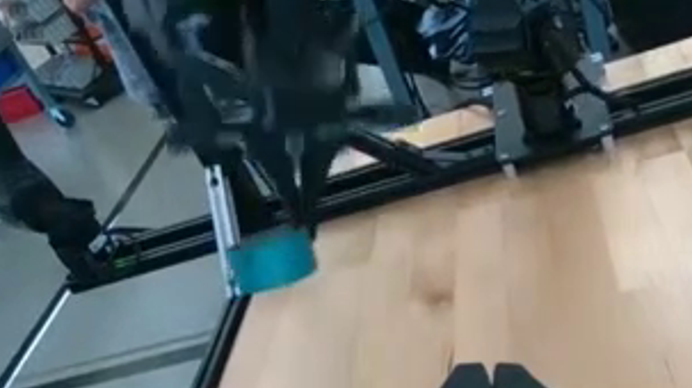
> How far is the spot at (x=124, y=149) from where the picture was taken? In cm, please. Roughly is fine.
425 cm
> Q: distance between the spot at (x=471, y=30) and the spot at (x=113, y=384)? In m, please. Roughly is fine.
2.00 m
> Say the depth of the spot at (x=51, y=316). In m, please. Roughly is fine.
2.97 m
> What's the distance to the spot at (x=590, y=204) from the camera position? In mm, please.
699 mm
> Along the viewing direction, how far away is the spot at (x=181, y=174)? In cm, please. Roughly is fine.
356 cm
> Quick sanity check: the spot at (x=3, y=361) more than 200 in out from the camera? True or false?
False
